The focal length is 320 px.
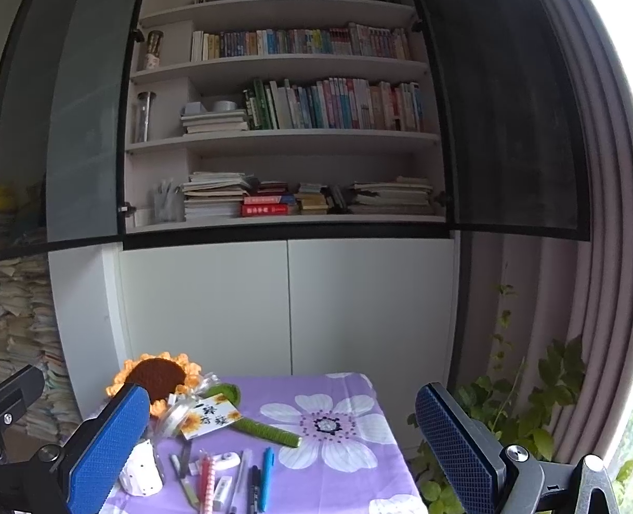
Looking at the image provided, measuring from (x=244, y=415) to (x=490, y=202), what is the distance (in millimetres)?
801

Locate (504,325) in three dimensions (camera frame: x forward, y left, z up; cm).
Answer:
(56.0, -38.6, -12.6)

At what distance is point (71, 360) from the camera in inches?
31.46

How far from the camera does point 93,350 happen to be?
805 mm

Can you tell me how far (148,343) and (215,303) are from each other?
27.1 centimetres

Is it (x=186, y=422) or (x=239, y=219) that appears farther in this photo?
(x=239, y=219)

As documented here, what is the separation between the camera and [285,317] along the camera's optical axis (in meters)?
0.922

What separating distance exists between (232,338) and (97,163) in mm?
666

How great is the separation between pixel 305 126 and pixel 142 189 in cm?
58.2

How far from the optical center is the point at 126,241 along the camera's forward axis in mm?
872

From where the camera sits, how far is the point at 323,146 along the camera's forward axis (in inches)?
42.38

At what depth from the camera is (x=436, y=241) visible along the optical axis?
949 mm

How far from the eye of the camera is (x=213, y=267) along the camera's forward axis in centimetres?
88.7

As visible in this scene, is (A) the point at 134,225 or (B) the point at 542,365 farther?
(A) the point at 134,225

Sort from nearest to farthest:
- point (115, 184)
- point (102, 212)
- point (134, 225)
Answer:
1. point (102, 212)
2. point (115, 184)
3. point (134, 225)

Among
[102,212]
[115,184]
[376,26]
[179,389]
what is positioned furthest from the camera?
[376,26]

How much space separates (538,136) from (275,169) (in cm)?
92.3

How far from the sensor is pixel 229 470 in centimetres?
38.8

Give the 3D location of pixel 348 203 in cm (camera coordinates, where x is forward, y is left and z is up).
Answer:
(110.0, -11.4, 18.6)

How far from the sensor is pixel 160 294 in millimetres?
877

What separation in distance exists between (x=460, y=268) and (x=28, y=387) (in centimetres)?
106.5

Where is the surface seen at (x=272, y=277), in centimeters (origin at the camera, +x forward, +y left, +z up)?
(90.7, 12.6, -5.7)
